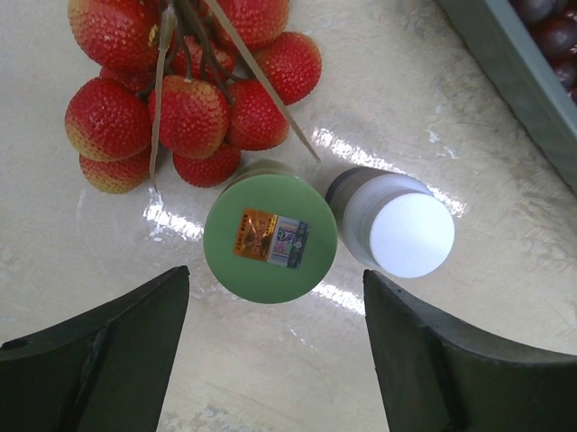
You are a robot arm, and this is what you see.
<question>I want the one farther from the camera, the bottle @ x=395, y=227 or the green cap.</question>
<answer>the bottle</answer>
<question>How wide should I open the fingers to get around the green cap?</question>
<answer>0.049 meters</answer>
